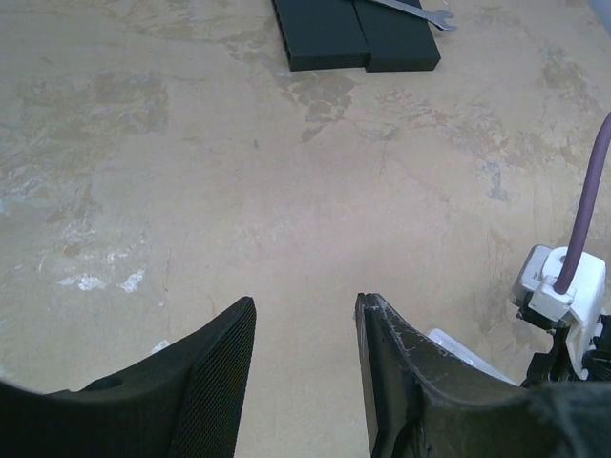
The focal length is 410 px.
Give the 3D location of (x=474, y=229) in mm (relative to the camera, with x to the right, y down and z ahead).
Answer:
(200, 1, 472)

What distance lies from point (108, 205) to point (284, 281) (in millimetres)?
187

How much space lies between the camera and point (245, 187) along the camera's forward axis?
1.456ft

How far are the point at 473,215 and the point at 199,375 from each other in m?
0.459

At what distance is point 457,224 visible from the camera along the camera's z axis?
1.544 feet

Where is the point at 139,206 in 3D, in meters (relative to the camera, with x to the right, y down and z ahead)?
(-0.163, -0.022, 0.418)

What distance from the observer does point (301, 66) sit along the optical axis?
0.505 meters

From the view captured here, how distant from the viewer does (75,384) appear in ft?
1.165

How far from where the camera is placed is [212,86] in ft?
1.584

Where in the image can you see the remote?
(459,346)

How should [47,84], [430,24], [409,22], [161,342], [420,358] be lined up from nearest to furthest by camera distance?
[420,358], [161,342], [47,84], [409,22], [430,24]

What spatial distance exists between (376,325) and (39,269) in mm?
374

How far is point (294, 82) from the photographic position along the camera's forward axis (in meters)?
0.504

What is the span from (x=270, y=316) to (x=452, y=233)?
0.228m

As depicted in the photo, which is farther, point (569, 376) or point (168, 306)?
point (168, 306)

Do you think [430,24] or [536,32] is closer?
[430,24]

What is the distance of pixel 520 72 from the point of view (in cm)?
57.9

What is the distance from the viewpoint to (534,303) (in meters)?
0.239
